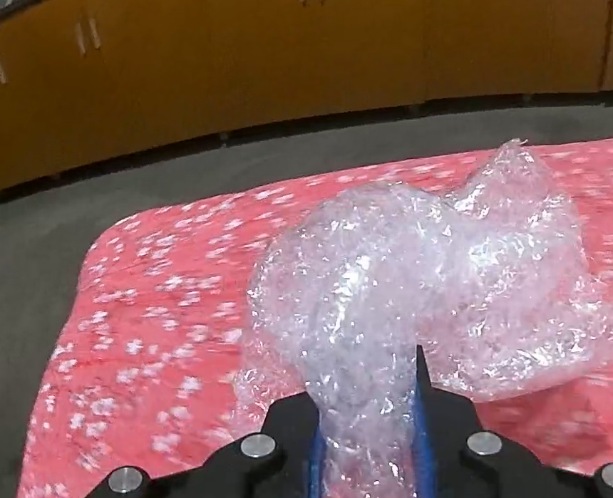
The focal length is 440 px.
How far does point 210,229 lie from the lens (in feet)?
1.068

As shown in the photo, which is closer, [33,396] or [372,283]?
[372,283]

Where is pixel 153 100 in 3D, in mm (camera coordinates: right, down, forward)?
(-551, -516, 1423)

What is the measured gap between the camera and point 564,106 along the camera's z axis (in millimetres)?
1533

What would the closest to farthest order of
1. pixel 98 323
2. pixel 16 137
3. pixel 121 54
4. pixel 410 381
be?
pixel 410 381 → pixel 98 323 → pixel 121 54 → pixel 16 137

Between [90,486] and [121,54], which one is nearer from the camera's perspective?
[90,486]

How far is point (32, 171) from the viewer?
152.2 cm

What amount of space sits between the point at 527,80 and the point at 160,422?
5.653 feet

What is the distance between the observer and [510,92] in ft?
5.051

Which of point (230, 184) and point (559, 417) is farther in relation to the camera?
point (230, 184)

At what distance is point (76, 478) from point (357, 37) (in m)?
1.453

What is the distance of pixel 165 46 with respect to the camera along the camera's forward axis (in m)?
1.308

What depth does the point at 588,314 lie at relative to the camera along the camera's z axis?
0.368 ft

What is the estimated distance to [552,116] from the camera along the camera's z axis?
4.827 feet

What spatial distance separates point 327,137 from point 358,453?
4.935 ft

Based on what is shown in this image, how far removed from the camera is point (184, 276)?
0.945 ft

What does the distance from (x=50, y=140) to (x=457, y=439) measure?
70.16 inches

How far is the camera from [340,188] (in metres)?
0.343

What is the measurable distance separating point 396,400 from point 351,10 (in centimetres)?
144.5

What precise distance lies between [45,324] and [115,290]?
966mm

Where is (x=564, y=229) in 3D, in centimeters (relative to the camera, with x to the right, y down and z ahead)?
(8.4, -0.7, 12.7)

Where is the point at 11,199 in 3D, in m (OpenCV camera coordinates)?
(-1.339, -0.216, 1.644)

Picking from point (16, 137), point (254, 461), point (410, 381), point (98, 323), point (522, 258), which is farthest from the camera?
point (16, 137)
